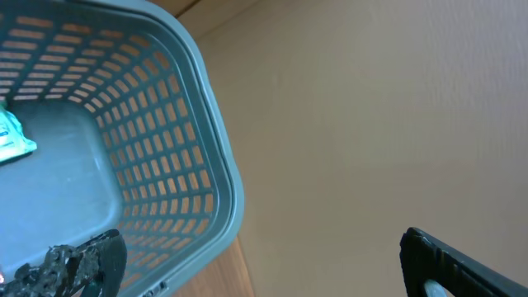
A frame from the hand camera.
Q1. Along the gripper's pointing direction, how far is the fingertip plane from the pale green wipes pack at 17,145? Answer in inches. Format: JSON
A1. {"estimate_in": 9.8}

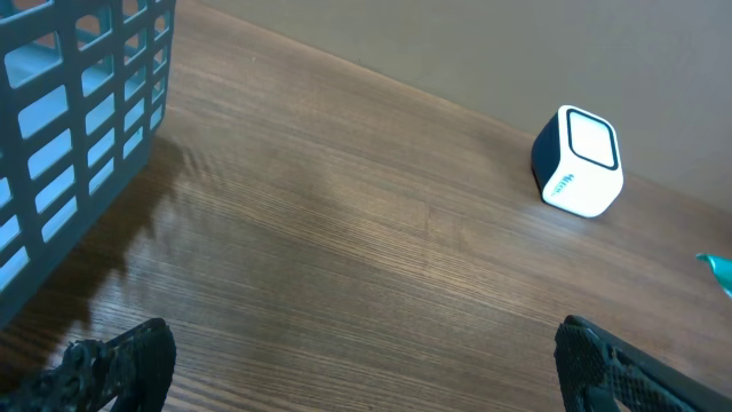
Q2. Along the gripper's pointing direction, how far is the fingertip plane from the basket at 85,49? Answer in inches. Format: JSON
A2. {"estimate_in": 4.0}

